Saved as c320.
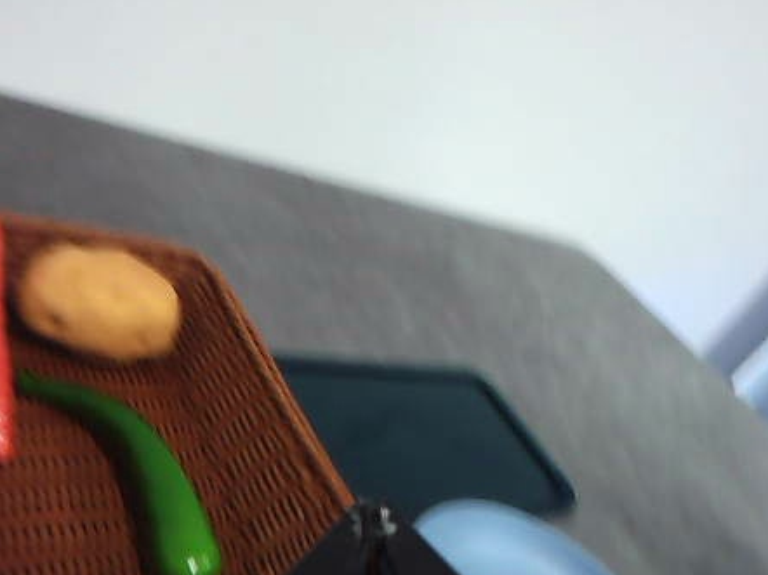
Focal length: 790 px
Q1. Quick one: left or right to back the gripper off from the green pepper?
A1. Right

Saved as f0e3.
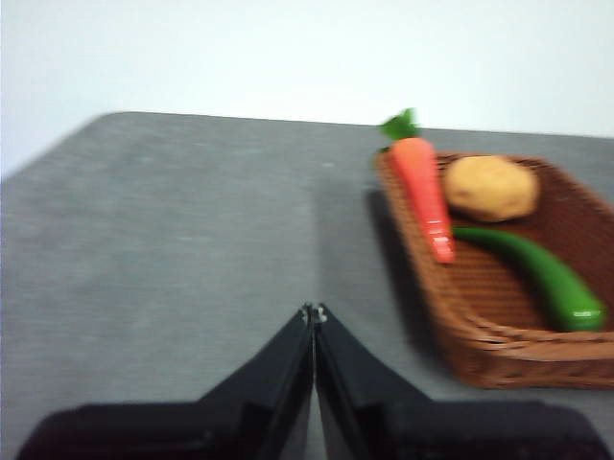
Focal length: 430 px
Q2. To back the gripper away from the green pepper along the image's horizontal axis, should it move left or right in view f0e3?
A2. Left

